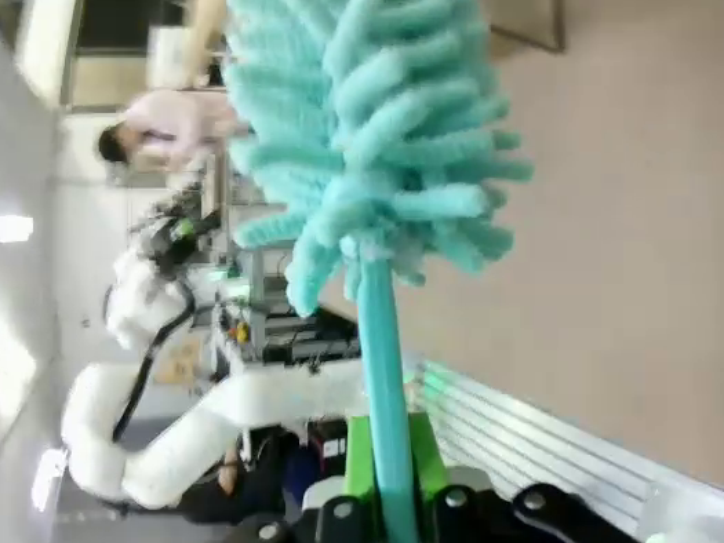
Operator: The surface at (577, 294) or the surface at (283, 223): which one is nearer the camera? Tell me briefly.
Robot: Should be the surface at (283, 223).
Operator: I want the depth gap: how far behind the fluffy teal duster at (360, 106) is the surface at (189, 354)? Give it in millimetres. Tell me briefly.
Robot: Around 3088 mm, I think.
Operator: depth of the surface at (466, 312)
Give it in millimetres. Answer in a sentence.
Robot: I'd estimate 764 mm.
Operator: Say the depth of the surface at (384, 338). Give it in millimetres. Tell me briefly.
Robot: 117 mm or so.
